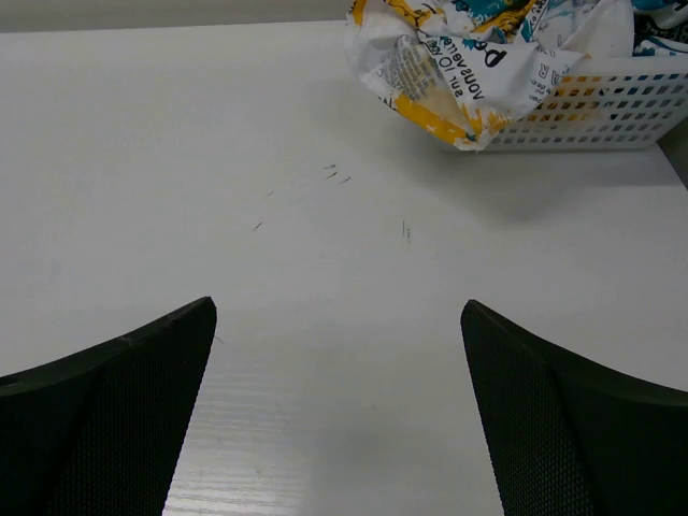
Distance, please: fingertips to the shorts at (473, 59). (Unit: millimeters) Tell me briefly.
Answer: The Euclidean distance from the gripper fingertips to the shorts at (473, 59) is 193 millimeters.
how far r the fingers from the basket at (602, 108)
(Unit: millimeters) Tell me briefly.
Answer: From the fingertips, the distance to the basket at (602, 108) comes to 290 millimeters.
